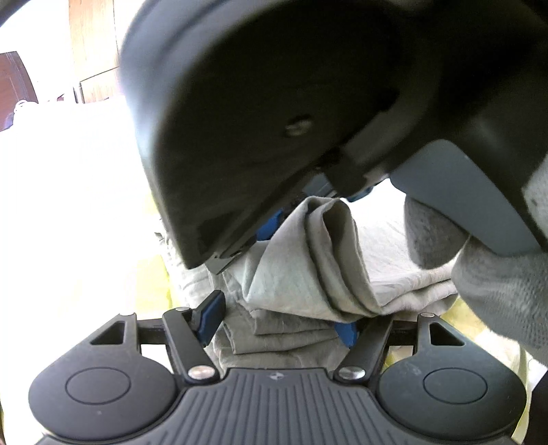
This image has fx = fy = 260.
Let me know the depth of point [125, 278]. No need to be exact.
186 mm
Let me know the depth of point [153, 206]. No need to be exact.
258 mm
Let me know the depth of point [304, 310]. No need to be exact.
98 mm
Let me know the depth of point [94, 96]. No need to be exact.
1505 mm
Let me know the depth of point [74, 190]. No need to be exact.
316 mm
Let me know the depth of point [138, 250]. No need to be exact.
207 mm
